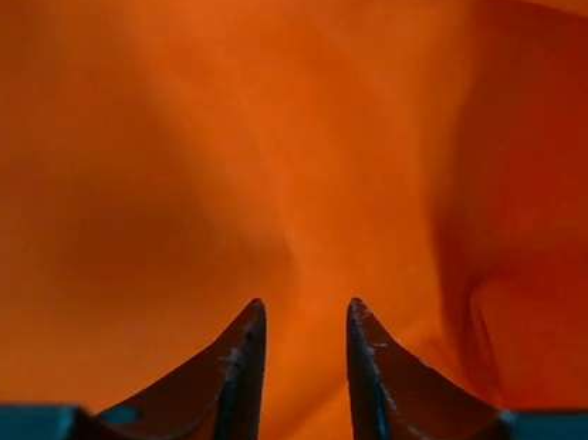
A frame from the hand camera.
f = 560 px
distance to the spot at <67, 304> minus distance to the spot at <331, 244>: -4.5 cm.
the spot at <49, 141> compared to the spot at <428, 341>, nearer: The spot at <49, 141>.
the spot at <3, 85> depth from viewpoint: 13.2 cm.
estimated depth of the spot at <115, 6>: 14.3 cm.
